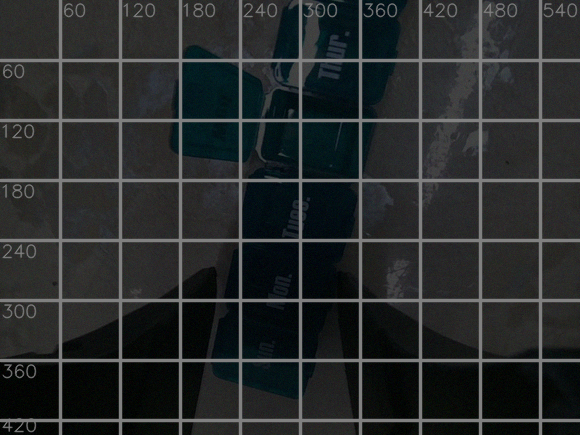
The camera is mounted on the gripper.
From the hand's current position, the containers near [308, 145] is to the right.
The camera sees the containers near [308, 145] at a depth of 5.0 in.
